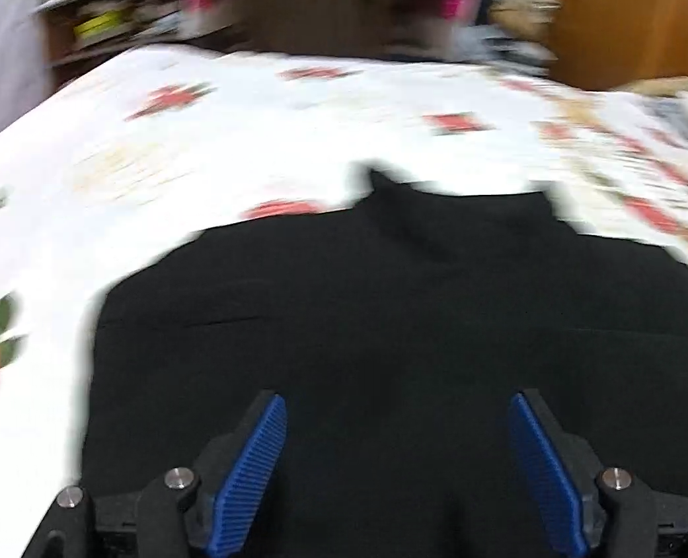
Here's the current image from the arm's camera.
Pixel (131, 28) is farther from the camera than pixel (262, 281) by 93.4 cm.
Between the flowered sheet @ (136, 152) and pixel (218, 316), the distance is 38.8 cm.
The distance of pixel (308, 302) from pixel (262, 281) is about 3.8 cm.
